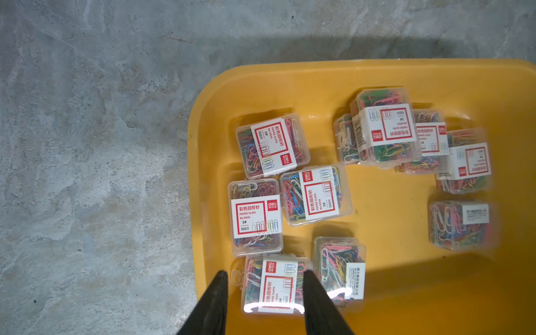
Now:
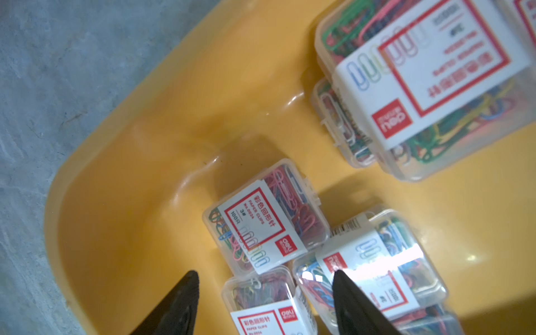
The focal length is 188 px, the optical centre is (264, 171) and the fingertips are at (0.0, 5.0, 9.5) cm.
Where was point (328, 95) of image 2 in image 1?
[346, 122]
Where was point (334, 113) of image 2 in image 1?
[345, 132]
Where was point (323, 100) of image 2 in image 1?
[342, 124]
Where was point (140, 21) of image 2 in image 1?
[262, 27]
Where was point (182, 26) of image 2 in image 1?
[285, 47]
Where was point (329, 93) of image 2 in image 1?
[347, 122]
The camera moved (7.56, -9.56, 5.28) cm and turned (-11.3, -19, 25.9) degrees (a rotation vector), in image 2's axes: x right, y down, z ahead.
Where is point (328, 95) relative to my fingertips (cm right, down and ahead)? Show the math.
Match in image 1: (346, 122)
Lens distortion: small
Corrected for the turn = (346, 122) rotated by (11.3, 19, -25.9) degrees = (395, 4)
Parallax in y = 4 - 95 = -91 px
Pixels from centre = 4 - 171 = -167 px
Depth = (focal length * move down - pixels from centre * move ahead) / parallax = (188 * (-9.56) - (-167) * 5.28) / (-91) = (-1797.28 - (-881.76)) / (-91) = -915.52 / (-91) = 10.1 cm
Right of the camera ≈ 3.4 cm
Down from the camera ≈ -3.8 cm
From the fingertips = (right, down, depth) - fingertips = (3.4, -3.8, 10.1) - (0.0, 5.0, 9.5) = (3.4, -8.8, 0.6) cm
Would the fingertips close on that exact spot? no
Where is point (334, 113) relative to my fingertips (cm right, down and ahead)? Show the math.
Match in image 1: (345, 132)
Lens distortion: small
Corrected for the turn = (345, 132) rotated by (11.3, 19, -25.9) degrees = (399, 18)
Parallax in y = 18 - 113 = -95 px
Pixels from centre = 18 - 171 = -153 px
Depth = (focal length * move down - pixels from centre * move ahead) / parallax = (188 * (-9.56) - (-153) * 5.28) / (-95) = (-1797.28 - (-807.84)) / (-95) = -989.44 / (-95) = 10.4 cm
Right of the camera ≈ 3.9 cm
Down from the camera ≈ -3.0 cm
From the fingertips = (right, down, depth) - fingertips = (3.9, -3.0, 10.4) - (0.0, 5.0, 9.5) = (3.9, -8.0, 0.9) cm
Would the fingertips close on that exact spot? no
